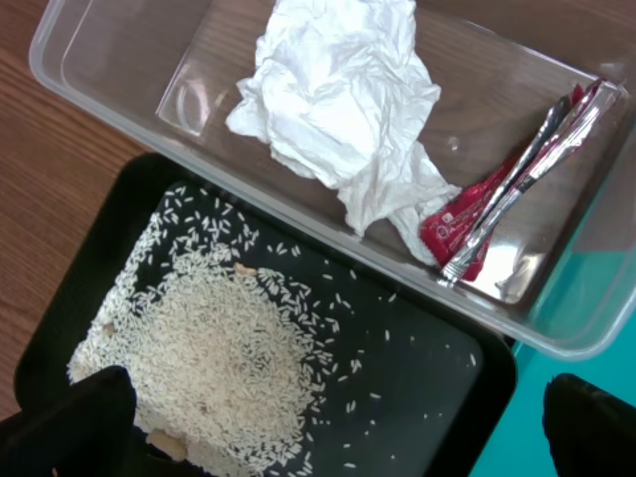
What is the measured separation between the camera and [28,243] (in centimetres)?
34.0

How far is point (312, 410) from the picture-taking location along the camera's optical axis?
28.6 centimetres

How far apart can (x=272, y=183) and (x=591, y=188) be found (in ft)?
0.691

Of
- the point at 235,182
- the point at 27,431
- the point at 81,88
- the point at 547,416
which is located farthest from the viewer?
the point at 81,88

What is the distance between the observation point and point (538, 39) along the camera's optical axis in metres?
0.275

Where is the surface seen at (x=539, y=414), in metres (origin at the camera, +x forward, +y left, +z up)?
(0.259, -0.139, -0.110)

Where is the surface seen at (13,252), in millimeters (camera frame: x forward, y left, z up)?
(342, 233, -11)

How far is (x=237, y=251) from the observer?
30.5cm

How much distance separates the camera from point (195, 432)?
0.298 m

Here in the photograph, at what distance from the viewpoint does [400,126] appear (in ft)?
0.823

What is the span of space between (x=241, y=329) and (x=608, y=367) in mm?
237

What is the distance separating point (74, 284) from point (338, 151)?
0.642 ft

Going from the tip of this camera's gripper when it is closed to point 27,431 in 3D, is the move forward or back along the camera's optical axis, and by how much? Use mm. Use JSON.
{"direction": "back", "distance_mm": 28}

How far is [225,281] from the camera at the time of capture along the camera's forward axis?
0.998 feet

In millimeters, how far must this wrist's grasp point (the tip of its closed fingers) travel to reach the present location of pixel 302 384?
204

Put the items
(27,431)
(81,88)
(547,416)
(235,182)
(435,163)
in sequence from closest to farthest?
(27,431)
(547,416)
(235,182)
(81,88)
(435,163)

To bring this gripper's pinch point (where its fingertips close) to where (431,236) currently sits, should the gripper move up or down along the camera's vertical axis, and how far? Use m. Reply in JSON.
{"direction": "up", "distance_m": 0.035}

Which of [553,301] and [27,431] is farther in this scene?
[553,301]

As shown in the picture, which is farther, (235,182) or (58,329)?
(58,329)

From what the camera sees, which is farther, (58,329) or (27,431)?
(58,329)

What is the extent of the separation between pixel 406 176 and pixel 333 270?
83 mm

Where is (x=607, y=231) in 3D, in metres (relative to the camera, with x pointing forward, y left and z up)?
(0.216, -0.152, 0.004)

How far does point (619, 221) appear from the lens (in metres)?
0.209

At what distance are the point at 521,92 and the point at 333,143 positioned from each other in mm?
132

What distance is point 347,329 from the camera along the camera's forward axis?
0.287m

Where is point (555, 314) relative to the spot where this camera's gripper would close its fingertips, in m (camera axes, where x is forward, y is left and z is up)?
(0.136, -0.128, -0.008)

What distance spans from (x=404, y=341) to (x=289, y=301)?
8.2cm
